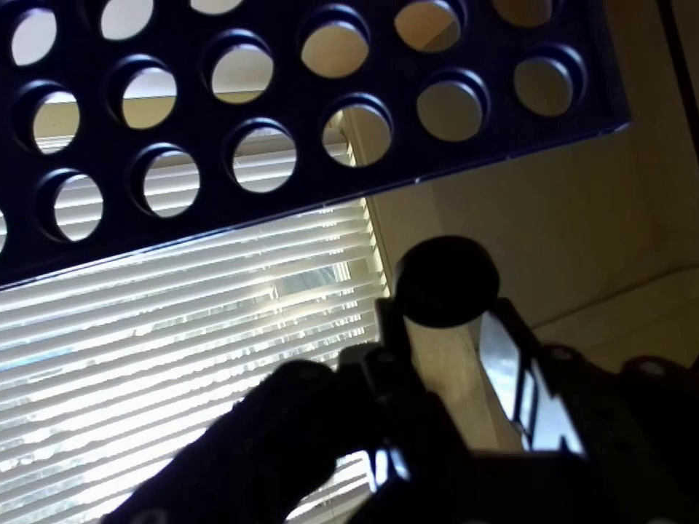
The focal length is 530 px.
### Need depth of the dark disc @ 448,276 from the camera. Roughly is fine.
7 in or so.

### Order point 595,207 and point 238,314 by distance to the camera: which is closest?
Point 238,314 is nearer the lens.

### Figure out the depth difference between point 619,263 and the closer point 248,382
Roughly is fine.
Roughly 13 in farther from the camera.

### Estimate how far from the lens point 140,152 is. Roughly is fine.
That's 7 in.

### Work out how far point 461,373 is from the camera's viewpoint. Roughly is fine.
The depth is 33 in.

